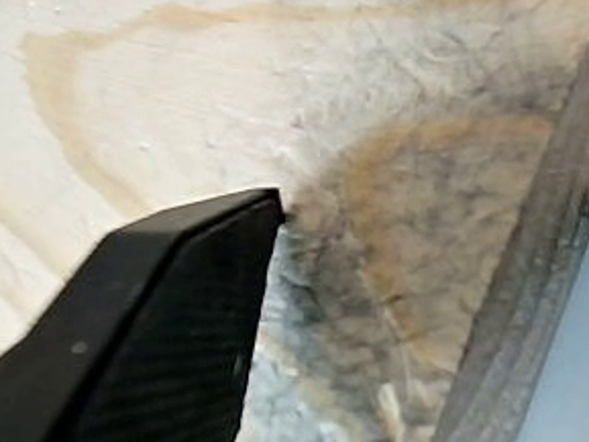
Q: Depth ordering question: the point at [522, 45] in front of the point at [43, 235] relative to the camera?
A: yes
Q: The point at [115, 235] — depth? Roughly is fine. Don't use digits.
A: seventy-nine millimetres
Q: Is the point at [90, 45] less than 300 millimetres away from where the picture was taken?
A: yes
